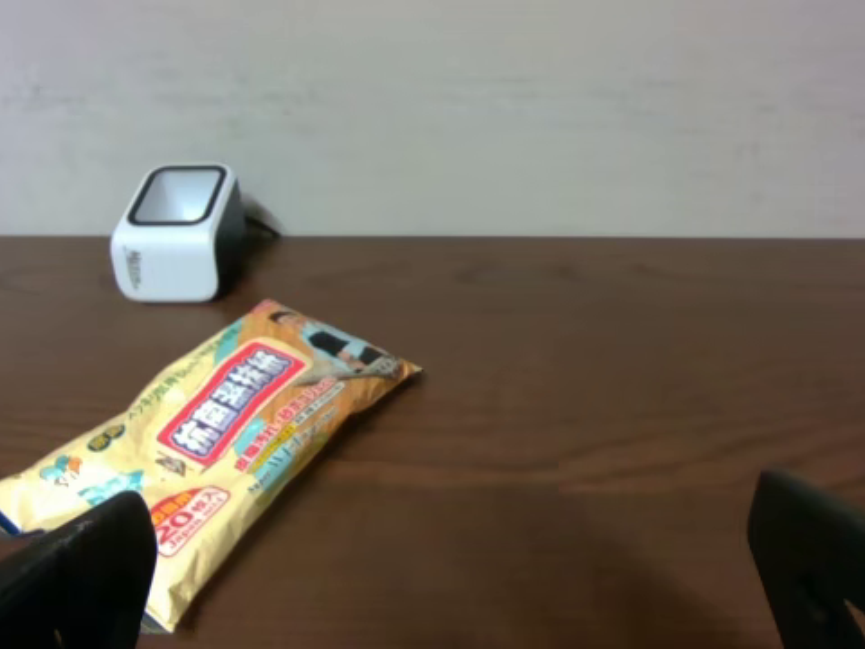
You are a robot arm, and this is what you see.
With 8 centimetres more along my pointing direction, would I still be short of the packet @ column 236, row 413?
yes
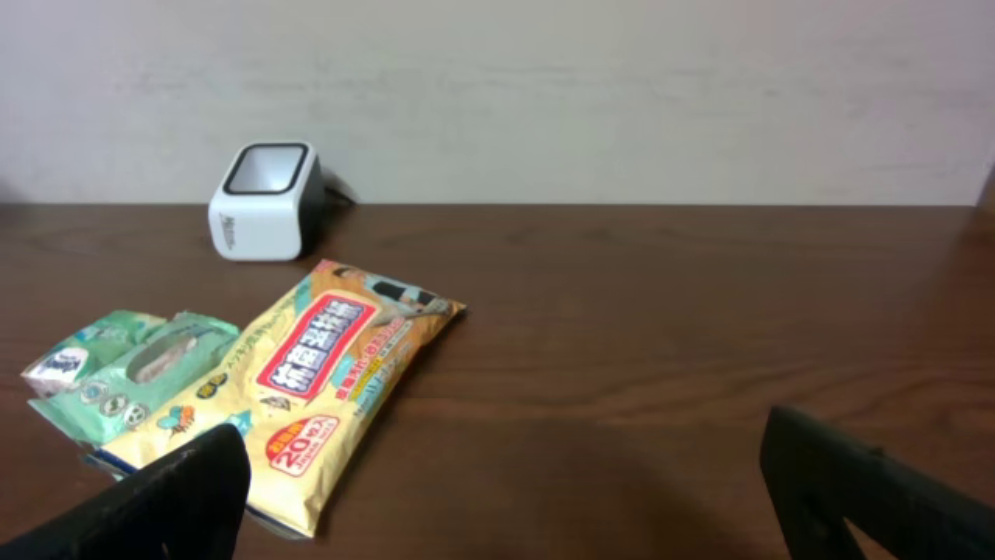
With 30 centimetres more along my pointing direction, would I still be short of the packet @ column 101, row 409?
no
